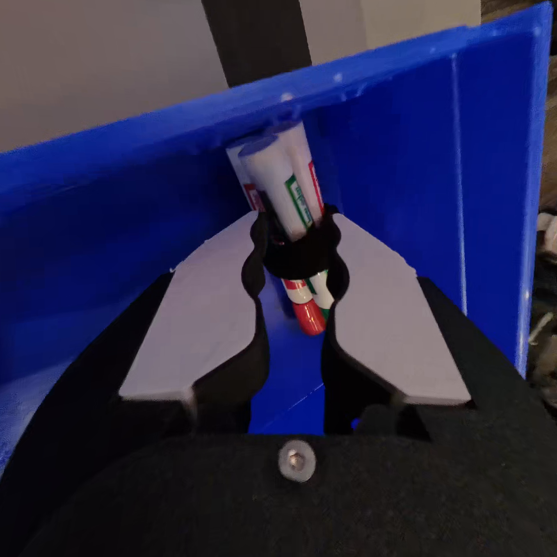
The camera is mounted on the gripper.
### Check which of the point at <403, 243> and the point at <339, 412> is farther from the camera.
I think the point at <339, 412>.

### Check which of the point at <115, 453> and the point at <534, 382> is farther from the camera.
I think the point at <534, 382>.

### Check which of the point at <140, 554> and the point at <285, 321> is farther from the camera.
I think the point at <285, 321>.

